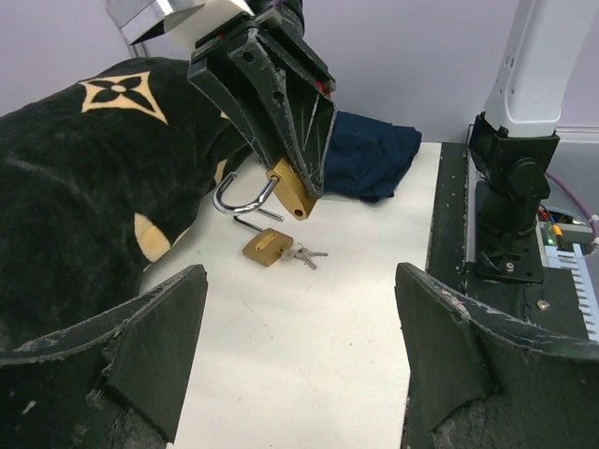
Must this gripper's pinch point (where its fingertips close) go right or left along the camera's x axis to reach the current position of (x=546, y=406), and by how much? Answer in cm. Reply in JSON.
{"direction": "right", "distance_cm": 4.0}

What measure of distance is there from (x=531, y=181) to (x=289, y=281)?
0.294m

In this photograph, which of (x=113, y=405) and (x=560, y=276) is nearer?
(x=113, y=405)

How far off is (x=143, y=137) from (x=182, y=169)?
0.064 meters

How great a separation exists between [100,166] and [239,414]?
12.40 inches

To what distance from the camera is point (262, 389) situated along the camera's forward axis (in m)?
0.355

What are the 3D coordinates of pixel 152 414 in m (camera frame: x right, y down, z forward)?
(-0.039, 0.049, 0.093)

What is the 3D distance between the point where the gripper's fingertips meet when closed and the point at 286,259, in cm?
34.5

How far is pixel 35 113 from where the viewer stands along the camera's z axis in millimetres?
443

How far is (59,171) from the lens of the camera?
0.395m

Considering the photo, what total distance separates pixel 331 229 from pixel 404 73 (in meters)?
0.374

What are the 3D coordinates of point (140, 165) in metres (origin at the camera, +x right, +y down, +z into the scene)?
(-0.209, -0.075, 0.462)

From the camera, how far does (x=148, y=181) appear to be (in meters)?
0.466

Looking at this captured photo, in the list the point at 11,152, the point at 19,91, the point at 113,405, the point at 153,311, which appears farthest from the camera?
the point at 19,91

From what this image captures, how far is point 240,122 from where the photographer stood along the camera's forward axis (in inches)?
10.77

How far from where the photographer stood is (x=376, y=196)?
55.1 centimetres

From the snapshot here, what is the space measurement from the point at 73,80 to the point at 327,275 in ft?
2.190

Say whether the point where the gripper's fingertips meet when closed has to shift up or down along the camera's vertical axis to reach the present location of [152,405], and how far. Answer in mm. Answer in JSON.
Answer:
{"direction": "down", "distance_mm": 27}

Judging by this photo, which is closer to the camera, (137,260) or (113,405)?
(113,405)

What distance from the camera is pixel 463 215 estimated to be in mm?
535

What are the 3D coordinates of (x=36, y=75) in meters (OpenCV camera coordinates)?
(-0.497, -0.276, 0.669)

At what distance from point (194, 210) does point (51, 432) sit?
18.77 inches

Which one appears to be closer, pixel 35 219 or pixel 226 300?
pixel 35 219

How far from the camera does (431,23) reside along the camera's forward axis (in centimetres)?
62.9

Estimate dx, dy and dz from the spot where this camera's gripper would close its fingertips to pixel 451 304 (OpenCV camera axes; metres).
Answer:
(0.041, 0.002, -0.052)

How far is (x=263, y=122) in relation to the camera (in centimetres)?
27.9

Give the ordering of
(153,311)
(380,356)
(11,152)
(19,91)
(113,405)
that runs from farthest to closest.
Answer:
(19,91), (11,152), (380,356), (153,311), (113,405)
